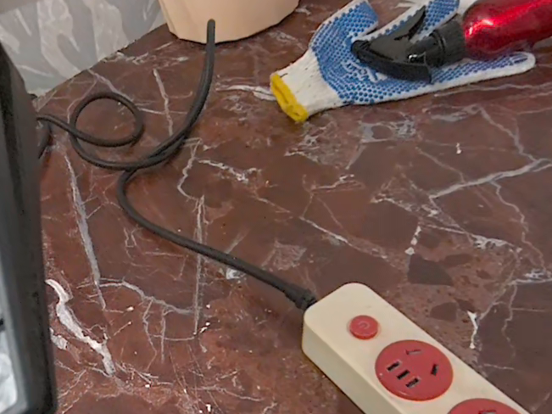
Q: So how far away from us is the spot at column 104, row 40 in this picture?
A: Around 0.77 m.
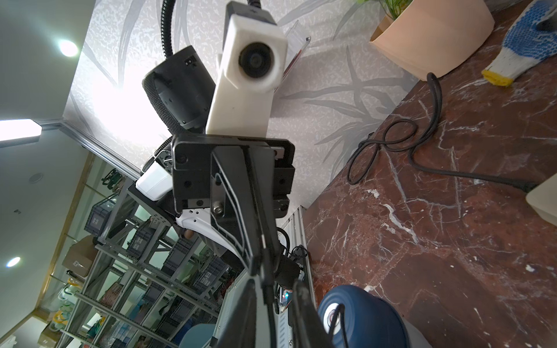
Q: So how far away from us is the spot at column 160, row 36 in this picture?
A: Around 0.64 m.
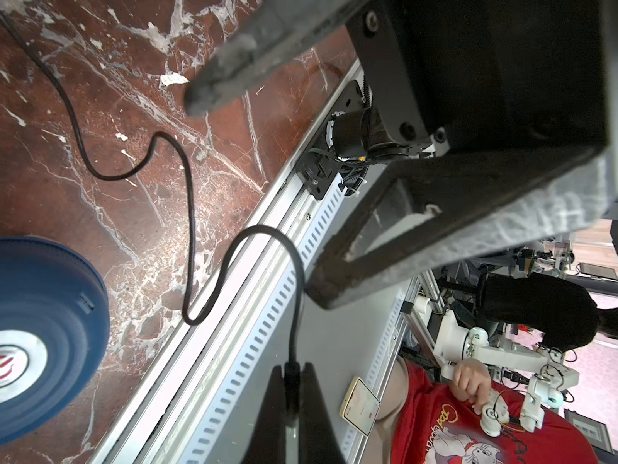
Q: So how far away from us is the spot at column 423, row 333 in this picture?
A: Around 0.79 m.
